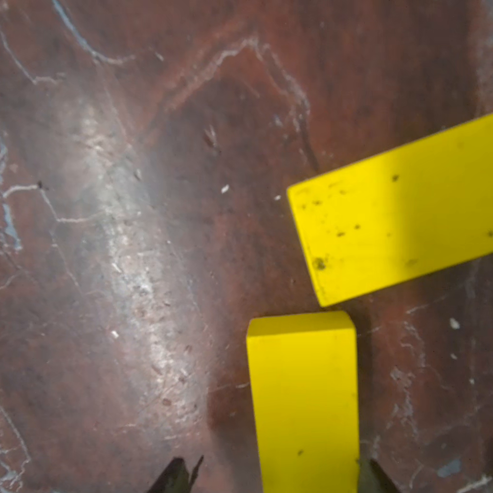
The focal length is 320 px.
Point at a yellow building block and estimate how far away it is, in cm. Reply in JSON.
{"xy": [448, 199], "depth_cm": 7.8}
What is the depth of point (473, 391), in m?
0.105
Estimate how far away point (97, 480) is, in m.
0.117
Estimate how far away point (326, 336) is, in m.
0.087
